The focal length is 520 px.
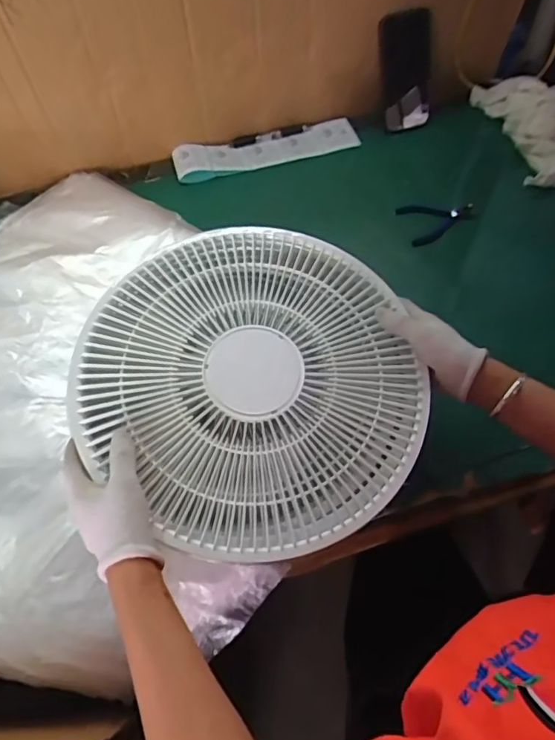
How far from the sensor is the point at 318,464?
0.494 metres

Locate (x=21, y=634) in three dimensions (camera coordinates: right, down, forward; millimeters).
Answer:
(-247, 256, 511)

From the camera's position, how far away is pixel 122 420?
1.604 feet

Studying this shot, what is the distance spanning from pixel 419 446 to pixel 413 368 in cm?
8.3

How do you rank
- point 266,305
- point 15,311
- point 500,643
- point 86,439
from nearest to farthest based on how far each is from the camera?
point 500,643, point 86,439, point 266,305, point 15,311

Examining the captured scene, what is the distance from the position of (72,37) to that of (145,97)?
0.179m

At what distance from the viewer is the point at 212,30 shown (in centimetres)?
85.4

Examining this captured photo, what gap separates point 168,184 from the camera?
2.787 feet

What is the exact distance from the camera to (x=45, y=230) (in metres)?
0.788

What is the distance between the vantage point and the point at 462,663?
297 millimetres

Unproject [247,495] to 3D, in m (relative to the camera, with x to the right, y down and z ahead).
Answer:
(-0.028, 0.117, 0.487)

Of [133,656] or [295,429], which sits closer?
[133,656]

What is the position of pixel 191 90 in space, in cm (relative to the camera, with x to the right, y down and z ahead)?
(-15.7, -51.2, 95.2)

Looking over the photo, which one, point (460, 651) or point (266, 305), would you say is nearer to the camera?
point (460, 651)

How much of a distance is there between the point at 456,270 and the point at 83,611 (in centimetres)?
63.0

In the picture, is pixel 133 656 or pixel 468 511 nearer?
pixel 133 656

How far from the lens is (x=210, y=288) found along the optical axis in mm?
553

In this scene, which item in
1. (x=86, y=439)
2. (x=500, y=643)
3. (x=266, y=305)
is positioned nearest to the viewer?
(x=500, y=643)

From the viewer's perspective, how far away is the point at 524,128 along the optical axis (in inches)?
31.83

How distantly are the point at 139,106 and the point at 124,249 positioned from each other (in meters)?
0.325

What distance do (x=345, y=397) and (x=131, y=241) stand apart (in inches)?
17.02

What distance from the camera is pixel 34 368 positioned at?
65.9 centimetres

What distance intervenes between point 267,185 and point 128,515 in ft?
2.039
